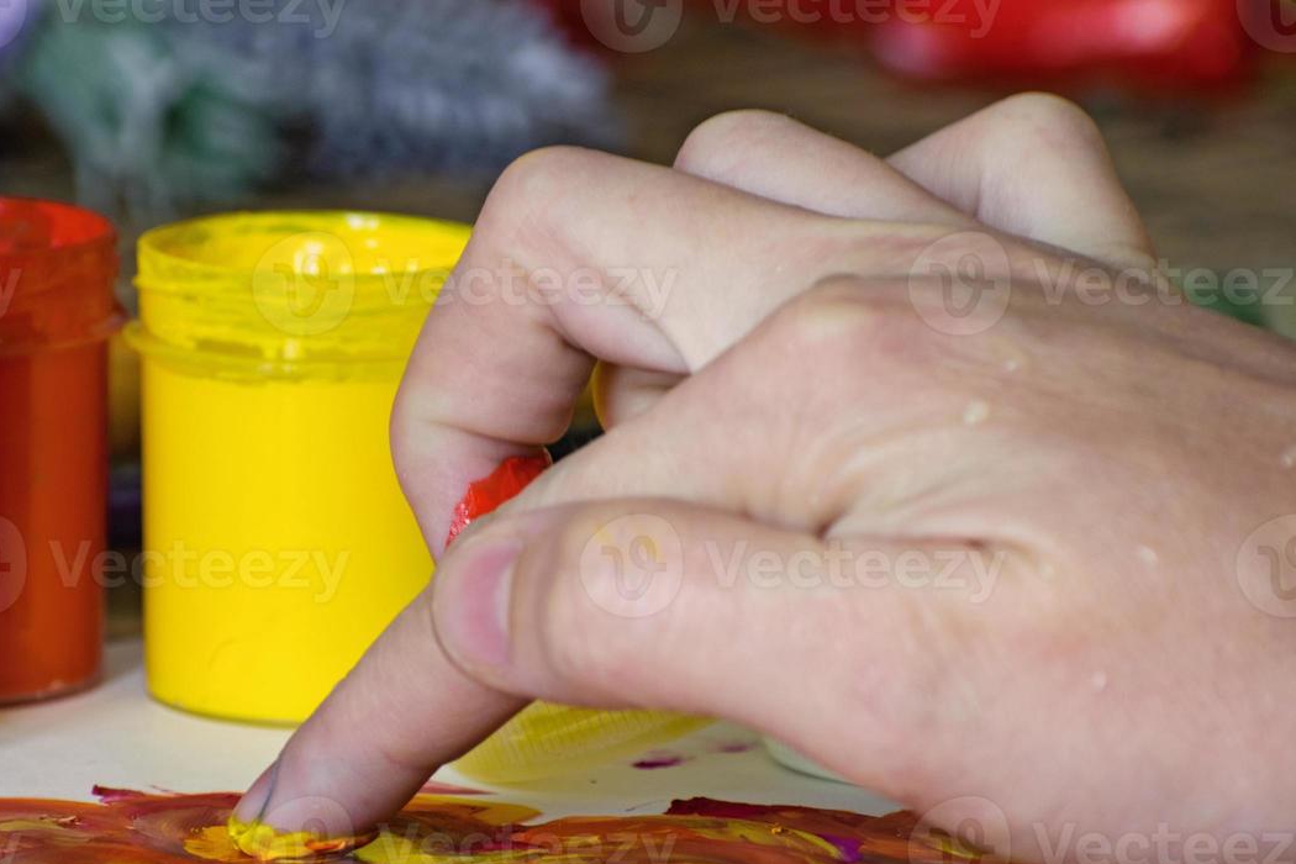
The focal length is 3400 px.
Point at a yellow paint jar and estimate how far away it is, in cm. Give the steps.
Pixel: (275, 448)
Edge pixels: (246, 721), (304, 212)
Apparent size = √((304 - 246)² + (721 - 212)²) = 512 px
True size ≈ 5.1 cm
Distance from the camera = focal length × true size / apparent size = 3400 × 5.1 / 512 = 33.9 cm
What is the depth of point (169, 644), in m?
0.345
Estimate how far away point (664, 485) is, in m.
0.273
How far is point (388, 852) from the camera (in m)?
0.301
